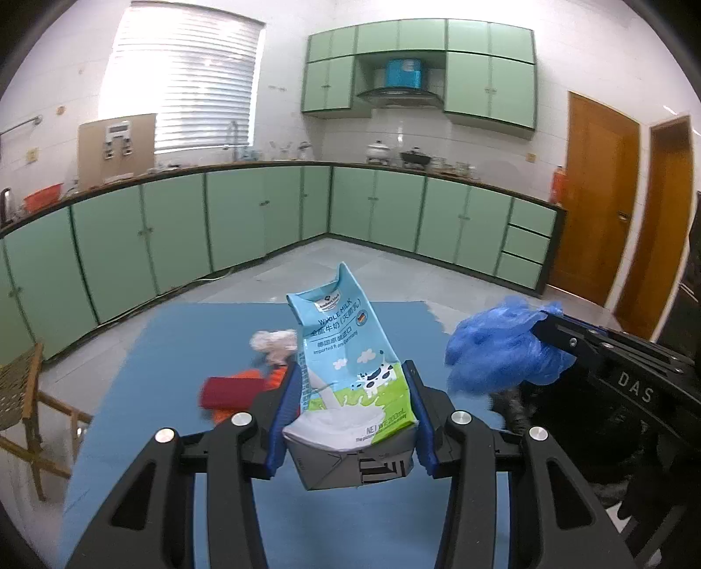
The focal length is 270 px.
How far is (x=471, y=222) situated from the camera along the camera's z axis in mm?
1894

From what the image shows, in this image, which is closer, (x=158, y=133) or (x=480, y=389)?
(x=480, y=389)

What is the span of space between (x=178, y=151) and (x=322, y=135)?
1.763 meters

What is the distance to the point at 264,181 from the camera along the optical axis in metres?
1.733

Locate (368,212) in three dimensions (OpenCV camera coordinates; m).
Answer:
(0.162, -0.773, 2.327)

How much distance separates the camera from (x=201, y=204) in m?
1.380

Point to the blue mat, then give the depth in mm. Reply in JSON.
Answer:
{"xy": [184, 350], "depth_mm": 363}

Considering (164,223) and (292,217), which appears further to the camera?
(292,217)

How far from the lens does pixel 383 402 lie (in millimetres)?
97

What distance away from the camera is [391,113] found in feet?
7.458

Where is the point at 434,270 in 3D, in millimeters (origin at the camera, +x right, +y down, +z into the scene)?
(676, -221, 2080)

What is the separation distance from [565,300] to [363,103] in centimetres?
267.1

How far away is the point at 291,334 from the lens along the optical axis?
0.355 metres

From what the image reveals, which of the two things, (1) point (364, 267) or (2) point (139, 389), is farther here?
(1) point (364, 267)

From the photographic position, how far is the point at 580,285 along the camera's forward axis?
75.09 inches

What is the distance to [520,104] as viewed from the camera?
1.351 metres

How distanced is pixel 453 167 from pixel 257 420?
92.29 inches

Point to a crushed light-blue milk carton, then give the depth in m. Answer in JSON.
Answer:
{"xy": [346, 363], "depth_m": 0.124}

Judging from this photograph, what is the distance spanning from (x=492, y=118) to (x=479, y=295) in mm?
1414
